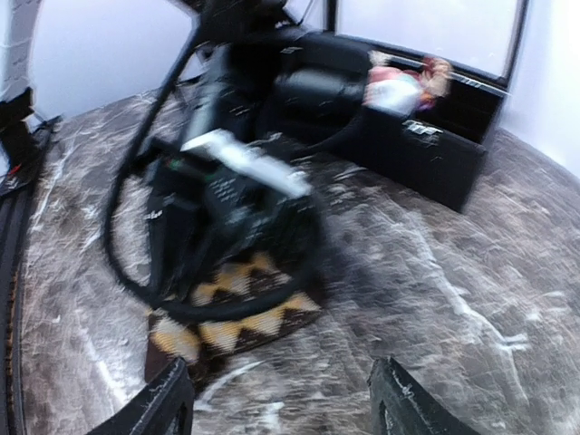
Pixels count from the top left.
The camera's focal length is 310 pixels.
The point at [343, 247] sits 0.25 m from the camera.
From the camera, the point at [426, 171] is more distant than the point at [140, 370] by 0.11 m.
Along the camera's viewing axis, the point at [353, 333] is 0.19 m out.
By my estimate, the point at [449, 52] is 0.40 m from the camera.
